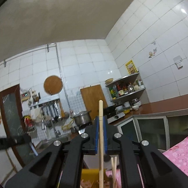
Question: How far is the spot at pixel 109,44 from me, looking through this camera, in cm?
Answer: 214.9

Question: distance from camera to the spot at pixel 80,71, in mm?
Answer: 1769

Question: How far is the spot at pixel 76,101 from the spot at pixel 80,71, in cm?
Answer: 62.5

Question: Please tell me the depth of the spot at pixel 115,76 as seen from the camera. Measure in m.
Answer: 2.019

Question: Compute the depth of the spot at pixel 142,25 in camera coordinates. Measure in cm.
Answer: 108.8

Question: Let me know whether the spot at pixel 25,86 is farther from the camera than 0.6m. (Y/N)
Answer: Y.

